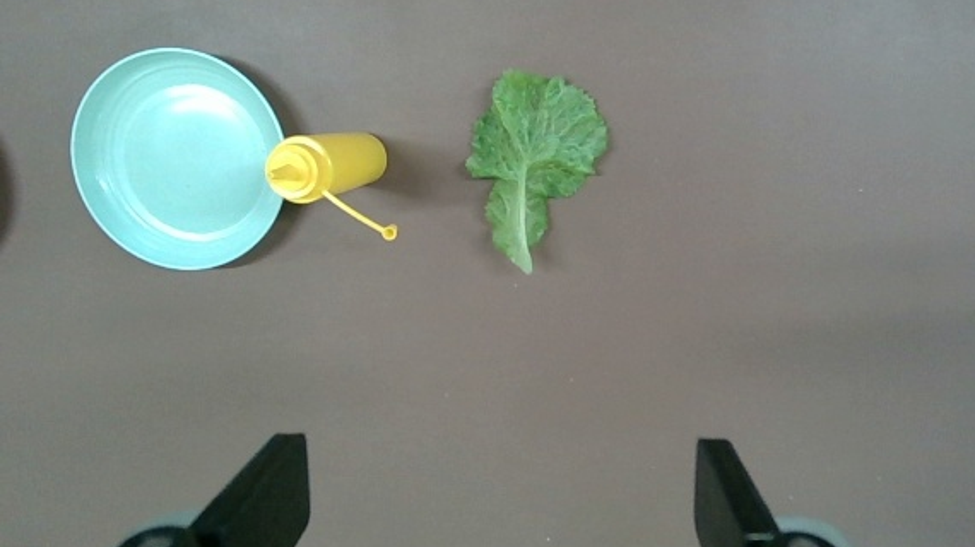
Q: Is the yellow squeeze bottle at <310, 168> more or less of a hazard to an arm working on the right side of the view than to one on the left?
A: Less.
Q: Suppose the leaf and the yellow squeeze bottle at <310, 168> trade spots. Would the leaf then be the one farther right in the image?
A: No.
